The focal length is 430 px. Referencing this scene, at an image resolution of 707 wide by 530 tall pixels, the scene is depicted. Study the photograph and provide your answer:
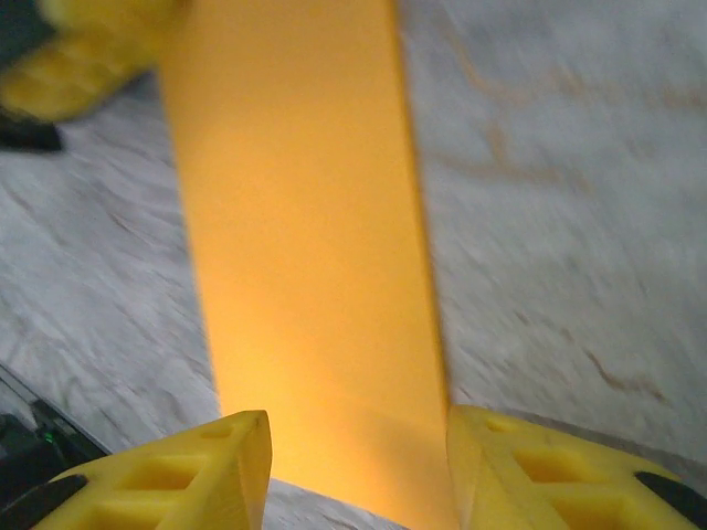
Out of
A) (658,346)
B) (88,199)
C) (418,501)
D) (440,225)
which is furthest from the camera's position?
(88,199)

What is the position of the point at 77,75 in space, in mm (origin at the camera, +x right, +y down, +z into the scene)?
(-84, -57, 129)

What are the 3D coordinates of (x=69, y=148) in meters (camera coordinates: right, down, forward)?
(-0.148, -0.061, 0.222)

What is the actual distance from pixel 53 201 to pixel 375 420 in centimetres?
24.4

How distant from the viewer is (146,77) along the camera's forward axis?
0.519 ft

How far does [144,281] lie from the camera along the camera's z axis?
0.21m

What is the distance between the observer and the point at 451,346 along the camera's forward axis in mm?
106

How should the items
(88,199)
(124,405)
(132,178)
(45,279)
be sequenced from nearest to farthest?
(132,178) → (88,199) → (124,405) → (45,279)

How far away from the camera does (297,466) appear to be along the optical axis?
16.6 centimetres

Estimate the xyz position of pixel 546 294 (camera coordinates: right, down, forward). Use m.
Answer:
(0.039, 0.006, 0.088)

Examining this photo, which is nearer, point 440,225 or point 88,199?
point 440,225

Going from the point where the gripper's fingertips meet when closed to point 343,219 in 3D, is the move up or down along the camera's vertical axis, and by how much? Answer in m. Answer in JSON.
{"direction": "up", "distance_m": 0.048}

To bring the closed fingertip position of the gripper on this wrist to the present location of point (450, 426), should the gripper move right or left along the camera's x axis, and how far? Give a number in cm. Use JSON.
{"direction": "right", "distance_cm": 1.9}

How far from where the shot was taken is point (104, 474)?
2.55 inches

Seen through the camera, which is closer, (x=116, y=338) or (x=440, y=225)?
(x=440, y=225)

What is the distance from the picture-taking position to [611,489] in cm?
5.9

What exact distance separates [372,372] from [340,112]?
7.3 cm

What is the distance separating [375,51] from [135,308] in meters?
0.19

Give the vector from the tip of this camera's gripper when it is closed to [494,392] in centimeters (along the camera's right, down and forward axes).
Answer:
(3.2, -0.5, 0.9)

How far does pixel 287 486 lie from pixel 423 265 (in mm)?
126

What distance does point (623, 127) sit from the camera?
0.07m

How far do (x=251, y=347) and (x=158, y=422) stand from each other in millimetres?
133

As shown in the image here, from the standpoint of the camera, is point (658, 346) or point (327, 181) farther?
point (327, 181)

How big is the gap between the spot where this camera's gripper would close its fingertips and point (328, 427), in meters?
0.06

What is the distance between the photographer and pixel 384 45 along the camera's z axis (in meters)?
0.10

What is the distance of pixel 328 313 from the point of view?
5.17 inches

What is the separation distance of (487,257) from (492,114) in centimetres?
3.0
